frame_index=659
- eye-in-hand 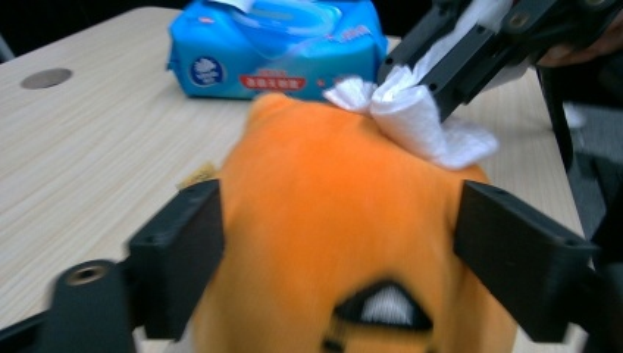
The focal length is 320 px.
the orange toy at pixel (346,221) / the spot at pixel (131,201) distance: 0.19 m
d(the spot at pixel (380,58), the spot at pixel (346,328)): 0.26 m
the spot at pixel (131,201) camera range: 0.22 m
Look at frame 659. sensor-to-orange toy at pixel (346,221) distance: 0.09 m
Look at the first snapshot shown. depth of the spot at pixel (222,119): 0.30 m
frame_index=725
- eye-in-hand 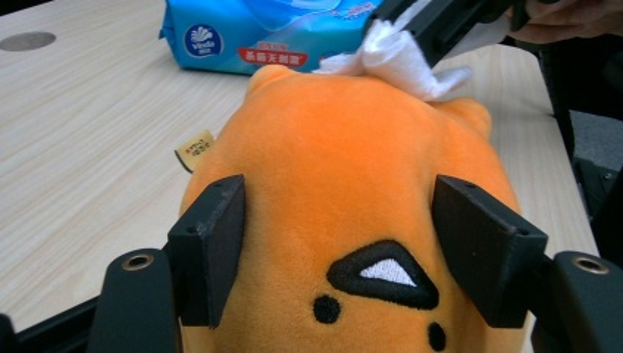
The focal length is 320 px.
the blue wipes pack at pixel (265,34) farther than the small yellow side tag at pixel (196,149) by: 0.16 m
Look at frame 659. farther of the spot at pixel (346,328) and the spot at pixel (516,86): The spot at pixel (516,86)
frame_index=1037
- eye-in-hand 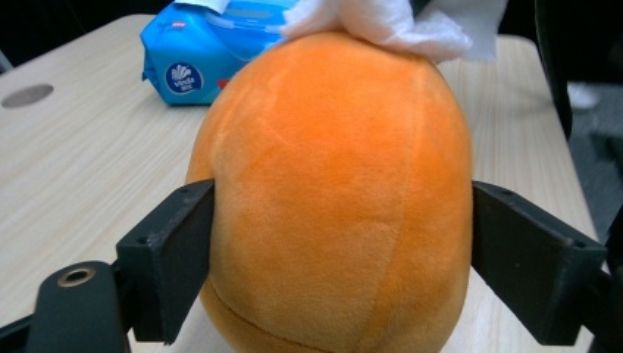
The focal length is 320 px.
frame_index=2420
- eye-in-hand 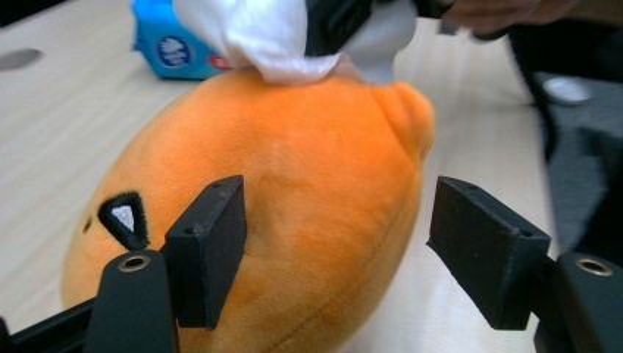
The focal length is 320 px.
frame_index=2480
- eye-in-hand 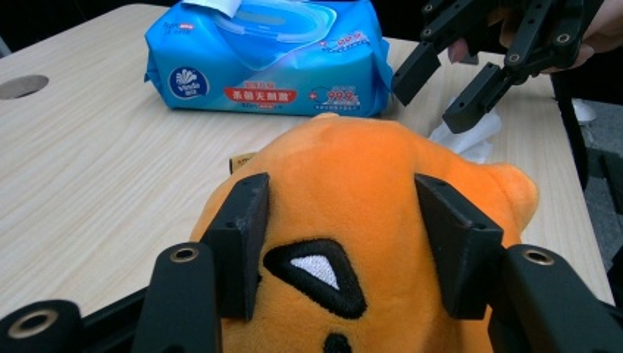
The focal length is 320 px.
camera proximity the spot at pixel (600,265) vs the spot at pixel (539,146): The spot at pixel (600,265)
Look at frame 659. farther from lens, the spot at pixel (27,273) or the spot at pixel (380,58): The spot at pixel (380,58)
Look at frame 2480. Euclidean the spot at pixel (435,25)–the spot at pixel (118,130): 0.27 m
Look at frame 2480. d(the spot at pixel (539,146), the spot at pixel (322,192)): 0.25 m
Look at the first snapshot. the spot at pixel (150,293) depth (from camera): 0.06 m
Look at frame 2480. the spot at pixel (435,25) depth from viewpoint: 0.21 m
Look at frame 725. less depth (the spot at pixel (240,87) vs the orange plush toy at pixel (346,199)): The orange plush toy at pixel (346,199)
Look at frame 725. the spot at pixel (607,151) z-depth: 1.32 m
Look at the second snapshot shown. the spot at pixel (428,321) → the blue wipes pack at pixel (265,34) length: 0.26 m
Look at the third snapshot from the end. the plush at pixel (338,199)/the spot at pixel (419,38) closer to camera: The plush at pixel (338,199)
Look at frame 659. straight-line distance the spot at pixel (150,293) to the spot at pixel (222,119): 0.25 m
